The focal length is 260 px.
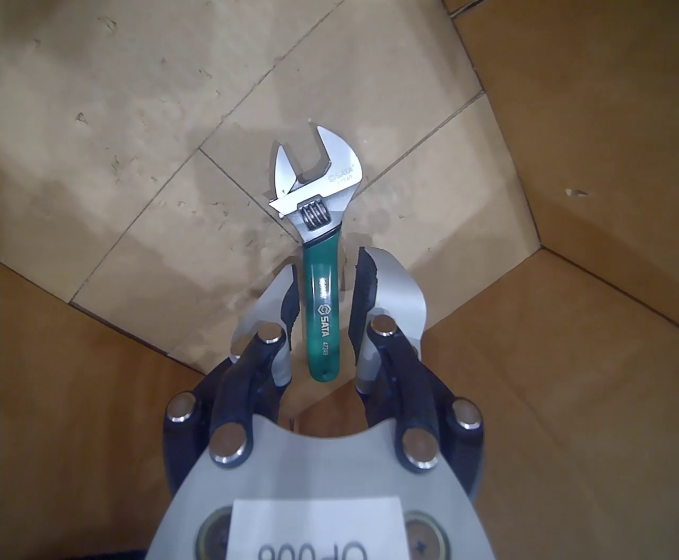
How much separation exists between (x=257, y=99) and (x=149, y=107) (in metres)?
0.041

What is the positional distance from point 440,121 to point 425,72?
2.1cm

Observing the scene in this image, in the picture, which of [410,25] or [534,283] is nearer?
[410,25]

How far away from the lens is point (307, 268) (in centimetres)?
12.7

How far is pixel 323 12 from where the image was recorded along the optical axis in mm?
88

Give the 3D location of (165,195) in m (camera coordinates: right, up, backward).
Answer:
(-0.074, 0.035, -0.112)

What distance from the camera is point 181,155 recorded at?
0.105 metres

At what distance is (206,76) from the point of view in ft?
0.303

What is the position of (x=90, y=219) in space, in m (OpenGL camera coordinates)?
(-0.108, 0.024, -0.111)

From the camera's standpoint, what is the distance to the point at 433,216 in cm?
13.8

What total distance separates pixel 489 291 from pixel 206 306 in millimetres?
181

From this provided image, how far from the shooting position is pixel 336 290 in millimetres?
129

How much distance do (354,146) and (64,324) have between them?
0.550ft

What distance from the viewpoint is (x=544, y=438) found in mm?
107

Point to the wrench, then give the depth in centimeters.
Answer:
(312, 211), 11.7 centimeters

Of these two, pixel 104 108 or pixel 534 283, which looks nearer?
pixel 104 108

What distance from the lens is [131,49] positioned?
0.273 ft
